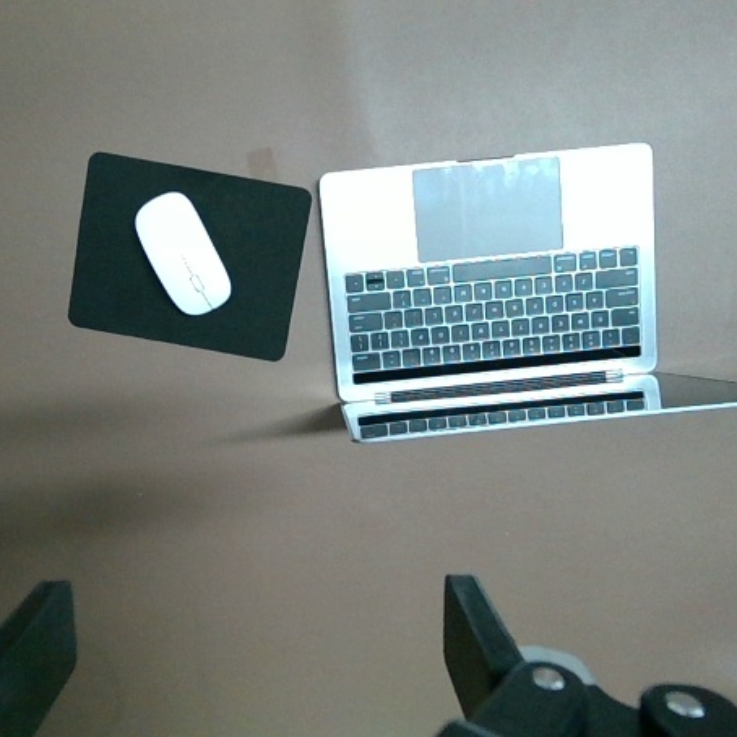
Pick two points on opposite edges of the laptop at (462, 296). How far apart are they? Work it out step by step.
Physical size ≈ 30.0 cm
Edge pixels: (329, 309), (652, 278)
Apparent size = √((652 - 329)² + (309 - 278)²) = 324 px
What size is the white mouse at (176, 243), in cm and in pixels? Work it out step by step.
Physical size ≈ 11.2 cm
Edge pixels: (154, 198), (211, 311)
Apparent size = √((211 - 154)² + (311 - 198)²) = 127 px
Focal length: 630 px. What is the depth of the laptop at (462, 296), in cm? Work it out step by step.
Depth = focal length × physical size / apparent size = 630 × 30.0 / 324 = 58.3 cm
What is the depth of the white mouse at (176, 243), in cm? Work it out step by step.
Depth = focal length × physical size / apparent size = 630 × 11.2 / 127 = 55.6 cm
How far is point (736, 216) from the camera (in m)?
0.577
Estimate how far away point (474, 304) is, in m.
0.581
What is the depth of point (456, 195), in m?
0.568
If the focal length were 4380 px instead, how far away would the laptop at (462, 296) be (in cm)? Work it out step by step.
Depth = focal length × physical size / apparent size = 4380 × 30.0 / 324 = 405.6 cm
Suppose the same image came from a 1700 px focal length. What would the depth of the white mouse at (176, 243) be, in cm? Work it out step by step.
Depth = focal length × physical size / apparent size = 1700 × 11.2 / 127 = 149.9 cm
